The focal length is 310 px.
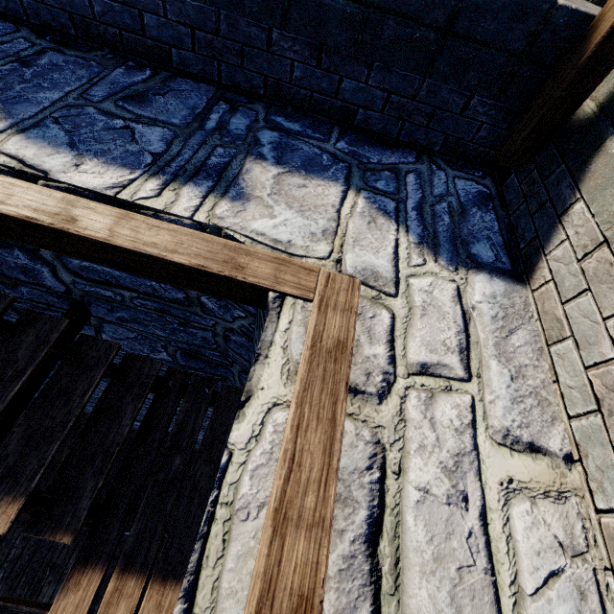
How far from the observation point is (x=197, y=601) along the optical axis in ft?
2.92

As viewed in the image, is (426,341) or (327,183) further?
(327,183)

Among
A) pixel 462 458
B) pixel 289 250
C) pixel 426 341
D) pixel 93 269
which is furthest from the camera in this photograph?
pixel 93 269

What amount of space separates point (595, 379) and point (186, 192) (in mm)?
2257

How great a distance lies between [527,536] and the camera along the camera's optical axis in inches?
45.7

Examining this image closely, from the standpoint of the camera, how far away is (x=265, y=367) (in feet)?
4.29

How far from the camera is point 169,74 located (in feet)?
8.04

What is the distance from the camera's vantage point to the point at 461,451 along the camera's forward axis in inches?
50.6

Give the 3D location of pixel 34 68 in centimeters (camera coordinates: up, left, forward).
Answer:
(165, 189, 212)

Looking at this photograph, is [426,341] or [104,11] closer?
[426,341]

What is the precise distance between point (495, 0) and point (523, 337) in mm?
1979

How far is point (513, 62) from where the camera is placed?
2016mm

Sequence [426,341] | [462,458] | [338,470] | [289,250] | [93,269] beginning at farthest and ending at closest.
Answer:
1. [93,269]
2. [289,250]
3. [426,341]
4. [462,458]
5. [338,470]

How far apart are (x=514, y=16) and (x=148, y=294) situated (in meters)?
3.05

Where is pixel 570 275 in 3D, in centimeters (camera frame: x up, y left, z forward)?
(17, -141, 165)

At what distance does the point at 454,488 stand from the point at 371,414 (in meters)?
0.41

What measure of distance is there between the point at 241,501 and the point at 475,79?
2.84m

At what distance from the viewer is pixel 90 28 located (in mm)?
2314

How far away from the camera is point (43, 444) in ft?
7.16

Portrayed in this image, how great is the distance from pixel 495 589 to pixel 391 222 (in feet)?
5.92

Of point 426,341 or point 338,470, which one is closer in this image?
point 338,470

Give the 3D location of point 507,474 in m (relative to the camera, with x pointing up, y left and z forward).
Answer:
(-0.69, -0.83, 1.27)

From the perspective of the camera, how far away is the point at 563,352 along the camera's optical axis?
1562 millimetres
